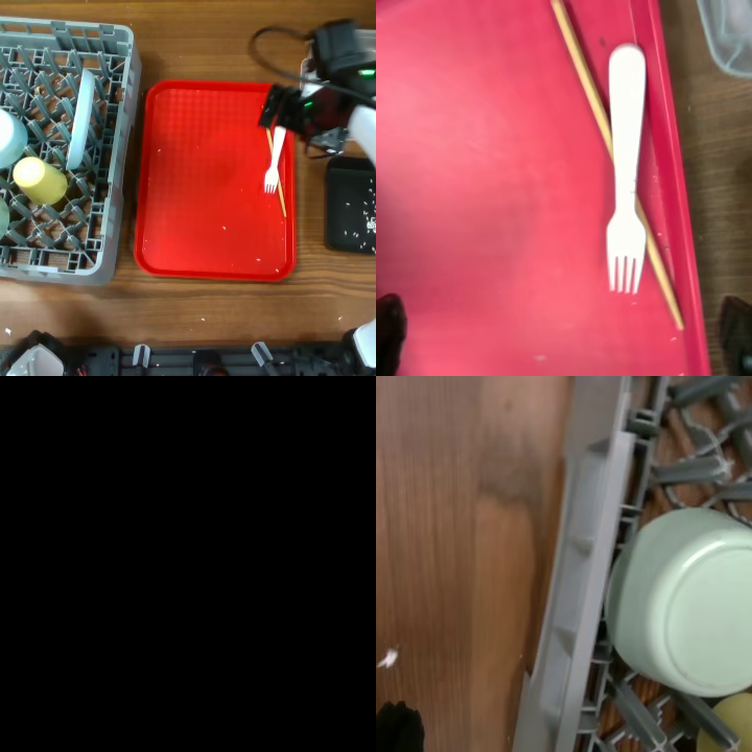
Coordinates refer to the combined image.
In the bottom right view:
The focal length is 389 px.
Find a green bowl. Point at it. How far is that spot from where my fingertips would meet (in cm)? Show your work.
Where the fingertips would meet: pixel (610, 728), depth ≈ 9.5 cm
Green bowl: pixel (710, 603), depth ≈ 20.6 cm
Forward = object depth - fingertip depth = 20.6 - 9.5 = 11.1 cm
Right of the fingertips ≈ 5.2 cm
Down from the fingertips ≈ -2.7 cm
Distance = sqrt(forward^2 + right^2 + down^2) = sqrt(11.1^2 + 5.2^2 + (-2.7)^2) = 12.6 cm
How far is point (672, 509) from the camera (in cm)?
28.6
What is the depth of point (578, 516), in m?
0.205
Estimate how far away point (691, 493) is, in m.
0.292
